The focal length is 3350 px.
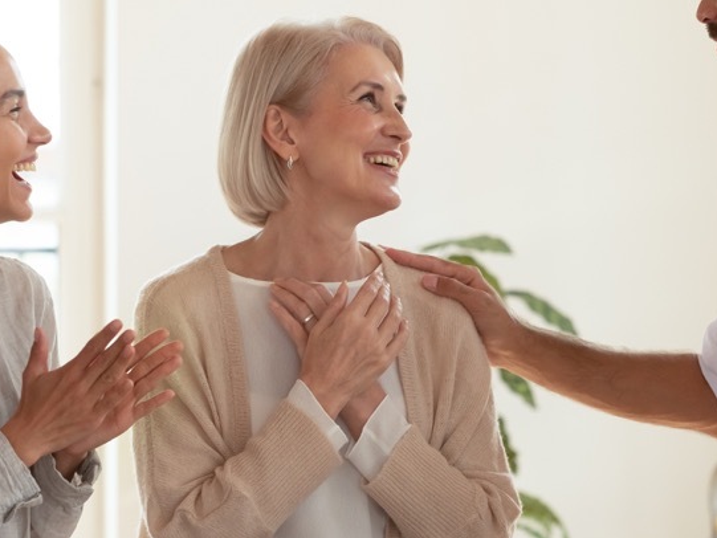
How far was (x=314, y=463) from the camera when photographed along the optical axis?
446 centimetres

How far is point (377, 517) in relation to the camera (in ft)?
15.3

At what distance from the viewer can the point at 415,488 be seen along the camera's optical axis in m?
4.51

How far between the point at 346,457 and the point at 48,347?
49cm

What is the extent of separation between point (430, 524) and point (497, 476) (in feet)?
0.74

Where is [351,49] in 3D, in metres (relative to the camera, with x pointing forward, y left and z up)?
(4.92, 0.01, 0.32)

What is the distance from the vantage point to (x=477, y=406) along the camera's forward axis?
478 cm

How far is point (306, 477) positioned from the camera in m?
4.46

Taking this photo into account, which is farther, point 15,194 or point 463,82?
point 463,82

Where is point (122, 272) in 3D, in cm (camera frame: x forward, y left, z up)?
(912, 64, -1)

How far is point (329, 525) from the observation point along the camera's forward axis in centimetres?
465

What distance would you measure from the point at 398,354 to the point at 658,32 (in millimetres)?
5207

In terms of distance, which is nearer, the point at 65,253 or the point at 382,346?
the point at 382,346

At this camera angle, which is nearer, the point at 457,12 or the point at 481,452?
the point at 481,452

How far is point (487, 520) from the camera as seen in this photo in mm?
4560

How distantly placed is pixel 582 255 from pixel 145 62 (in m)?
1.50

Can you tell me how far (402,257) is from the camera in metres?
5.12

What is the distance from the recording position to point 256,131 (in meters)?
4.94

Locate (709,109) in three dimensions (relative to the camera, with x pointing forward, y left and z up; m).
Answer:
(9.95, -1.04, 0.47)

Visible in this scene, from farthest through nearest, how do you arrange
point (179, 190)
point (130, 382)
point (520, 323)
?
point (179, 190) > point (520, 323) > point (130, 382)

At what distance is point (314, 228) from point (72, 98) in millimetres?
4696

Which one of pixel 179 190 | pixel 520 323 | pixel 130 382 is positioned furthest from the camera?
pixel 179 190

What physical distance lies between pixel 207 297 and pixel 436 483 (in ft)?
1.57
